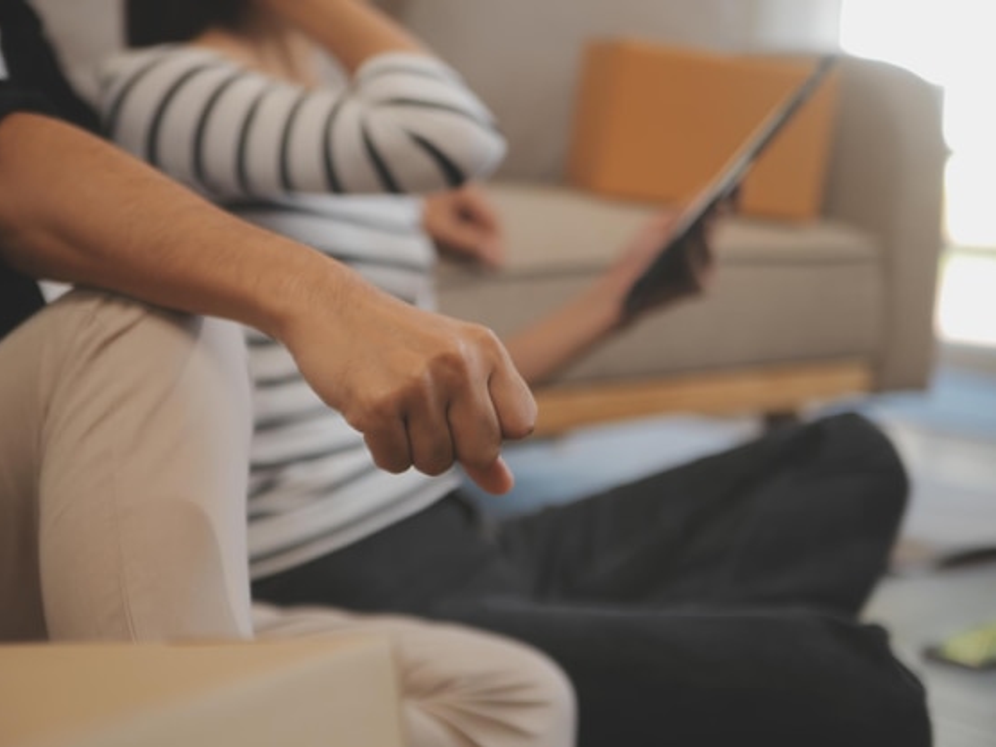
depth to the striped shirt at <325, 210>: 1.8 m
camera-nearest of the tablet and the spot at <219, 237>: the spot at <219, 237>
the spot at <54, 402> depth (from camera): 1.3 m
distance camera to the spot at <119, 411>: 1.3 m
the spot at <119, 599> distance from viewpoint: 1.3 m
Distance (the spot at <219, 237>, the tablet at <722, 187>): 0.6 m
